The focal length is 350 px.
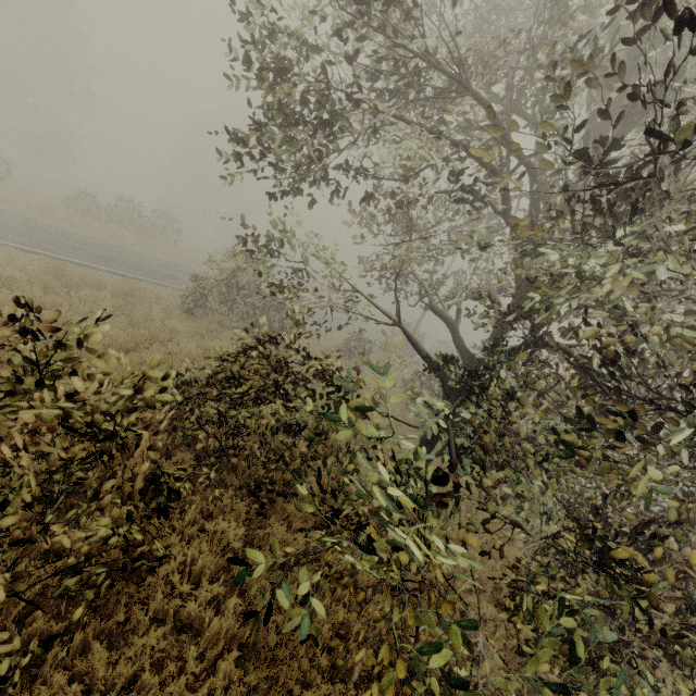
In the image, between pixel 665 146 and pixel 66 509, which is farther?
pixel 66 509

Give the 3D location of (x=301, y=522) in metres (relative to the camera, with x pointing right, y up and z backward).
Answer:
(-0.84, -3.17, -6.32)

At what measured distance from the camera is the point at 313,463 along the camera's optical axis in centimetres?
810

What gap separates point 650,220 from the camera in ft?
8.64

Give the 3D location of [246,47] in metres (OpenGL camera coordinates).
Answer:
(-1.36, 4.01, -4.64)

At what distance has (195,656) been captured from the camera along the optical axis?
12.3 feet

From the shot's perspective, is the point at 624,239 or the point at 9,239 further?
the point at 9,239

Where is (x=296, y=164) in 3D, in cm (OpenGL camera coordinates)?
(-83, 296, -562)

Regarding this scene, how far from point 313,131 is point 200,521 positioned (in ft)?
20.3

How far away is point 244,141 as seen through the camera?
4984 mm

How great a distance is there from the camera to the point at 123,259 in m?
17.5

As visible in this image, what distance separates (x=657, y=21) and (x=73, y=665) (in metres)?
6.92

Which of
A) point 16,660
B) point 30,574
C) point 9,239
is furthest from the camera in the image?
point 9,239

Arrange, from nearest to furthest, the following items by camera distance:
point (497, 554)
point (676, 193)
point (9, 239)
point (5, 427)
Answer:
point (676, 193)
point (5, 427)
point (497, 554)
point (9, 239)

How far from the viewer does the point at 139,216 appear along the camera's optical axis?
26.6 m

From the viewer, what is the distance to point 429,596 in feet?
7.40

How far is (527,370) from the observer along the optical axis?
16.6ft

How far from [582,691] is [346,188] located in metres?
6.59

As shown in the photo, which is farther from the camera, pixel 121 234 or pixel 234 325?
pixel 121 234

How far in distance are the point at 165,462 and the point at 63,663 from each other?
10.3 feet

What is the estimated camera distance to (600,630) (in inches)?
114
